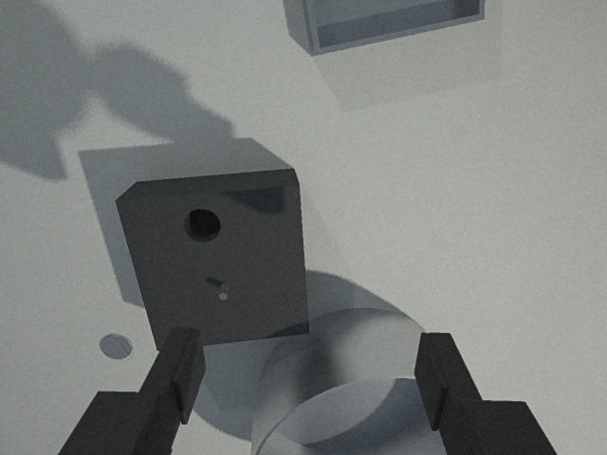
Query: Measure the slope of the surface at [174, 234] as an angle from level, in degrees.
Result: 0
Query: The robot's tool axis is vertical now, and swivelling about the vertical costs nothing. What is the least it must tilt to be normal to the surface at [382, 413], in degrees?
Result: 0
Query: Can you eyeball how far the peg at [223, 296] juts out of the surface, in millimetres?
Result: 11
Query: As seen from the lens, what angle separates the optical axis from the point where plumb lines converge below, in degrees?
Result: 24
